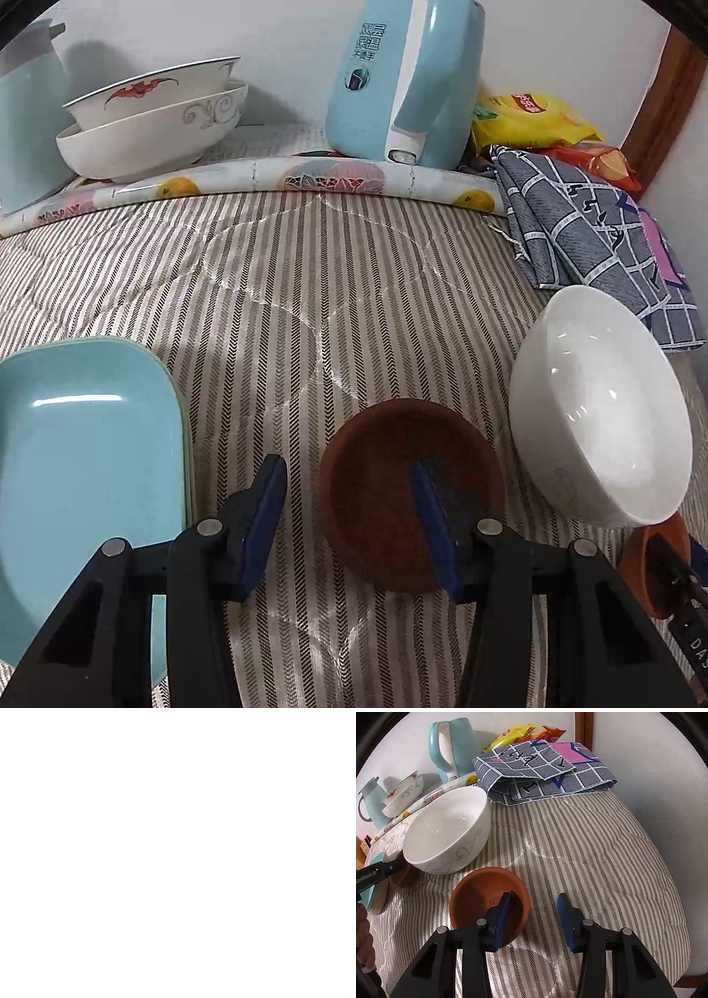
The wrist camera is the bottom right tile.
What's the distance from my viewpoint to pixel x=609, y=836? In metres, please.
0.162 metres.
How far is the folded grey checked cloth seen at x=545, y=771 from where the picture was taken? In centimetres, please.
21.5 centimetres.
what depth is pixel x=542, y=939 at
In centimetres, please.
10.3 centimetres.
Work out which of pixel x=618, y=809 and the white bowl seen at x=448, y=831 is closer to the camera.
The white bowl seen at x=448, y=831.
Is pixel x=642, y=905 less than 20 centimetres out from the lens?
Yes.
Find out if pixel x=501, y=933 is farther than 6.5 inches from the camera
No.
